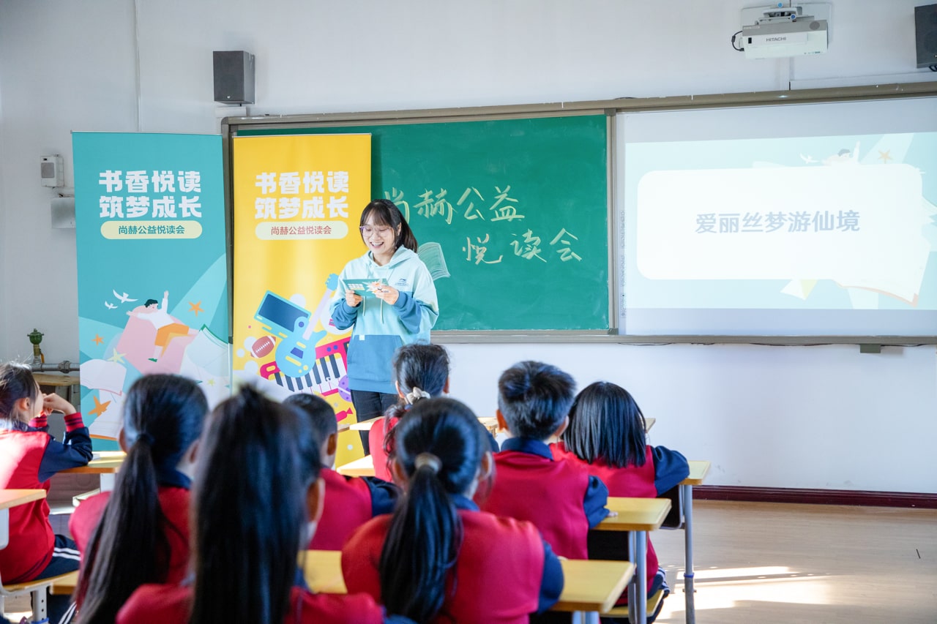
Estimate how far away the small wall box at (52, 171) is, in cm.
570.3
